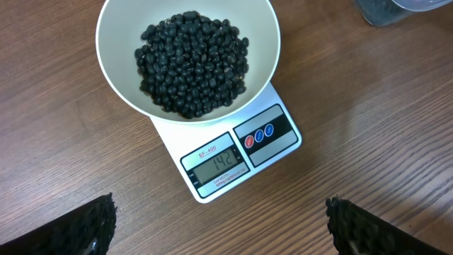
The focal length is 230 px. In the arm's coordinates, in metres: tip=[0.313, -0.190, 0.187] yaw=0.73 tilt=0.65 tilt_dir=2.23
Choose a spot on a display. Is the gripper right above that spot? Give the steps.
Display: pixel (213, 167)
Going straight down, the gripper lands at: (218, 184)
Error right in the picture ≈ -0.005 m
Error up in the picture ≈ 0.021 m
Picture right, in the arm's axes = (cos(yaw), sin(yaw)) = (cos(0.73), sin(0.73)) = (0.745, 0.667)
Picture up, in the arm's axes = (-sin(yaw), cos(yaw)) = (-0.667, 0.745)
Move = error right * picture right + error up * picture up = -0.005 * (0.745, 0.667) + 0.021 * (-0.667, 0.745) = (-0.018, 0.012) m
Target = tip + move = (0.313, -0.190) + (-0.018, 0.012) = (0.295, -0.178) m
Length of the move = sqrt((-0.018)^2 + 0.012^2) = 0.022 m
Lined up (within 0.02 m)? 0.022 >= 0.02, so no
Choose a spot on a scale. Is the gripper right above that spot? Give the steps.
Scale: pixel (222, 151)
Going straight down, the gripper lands at: (218, 184)
Error right in the picture ≈ 0.006 m
Error up in the picture ≈ 0.039 m
Picture right, in the arm's axes = (cos(yaw), sin(yaw)) = (cos(0.73), sin(0.73)) = (0.745, 0.667)
Picture up, in the arm's axes = (-sin(yaw), cos(yaw)) = (-0.667, 0.745)
Move = error right * picture right + error up * picture up = 0.006 * (0.745, 0.667) + 0.039 * (-0.667, 0.745) = (-0.022, 0.033) m
Target = tip + move = (0.313, -0.190) + (-0.022, 0.033) = (0.291, -0.157) m
Length of the move = sqrt((-0.022)^2 + 0.033^2) = 0.040 m
Lined up (within 0.02 m)? 0.040 >= 0.02, so no
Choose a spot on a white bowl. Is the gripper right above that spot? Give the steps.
White bowl: pixel (128, 15)
Going straight down, the gripper lands at: (218, 184)
Error right in the picture ≈ -0.097 m
Error up in the picture ≈ 0.174 m
Picture right, in the arm's axes = (cos(yaw), sin(yaw)) = (cos(0.73), sin(0.73)) = (0.745, 0.667)
Picture up, in the arm's axes = (-sin(yaw), cos(yaw)) = (-0.667, 0.745)
Move = error right * picture right + error up * picture up = -0.097 * (0.745, 0.667) + 0.174 * (-0.667, 0.745) = (-0.188, 0.065) m
Target = tip + move = (0.313, -0.190) + (-0.188, 0.065) = (0.125, -0.125) m
Length of the move = sqrt((-0.188)^2 + 0.065^2) = 0.199 m
Lined up (within 0.02 m)? 0.199 >= 0.02, so no
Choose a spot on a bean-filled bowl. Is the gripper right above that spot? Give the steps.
Bean-filled bowl: pixel (189, 52)
Going straight down, the gripper lands at: (218, 184)
Error right in the picture ≈ -0.034 m
Error up in the picture ≈ 0.148 m
Picture right, in the arm's axes = (cos(yaw), sin(yaw)) = (cos(0.73), sin(0.73)) = (0.745, 0.667)
Picture up, in the arm's axes = (-sin(yaw), cos(yaw)) = (-0.667, 0.745)
Move = error right * picture right + error up * picture up = -0.034 * (0.745, 0.667) + 0.148 * (-0.667, 0.745) = (-0.124, 0.088) m
Target = tip + move = (0.313, -0.190) + (-0.124, 0.088) = (0.189, -0.102) m
Length of the move = sqrt((-0.124)^2 + 0.088^2) = 0.152 m
Lined up (within 0.02 m)? 0.152 >= 0.02, so no
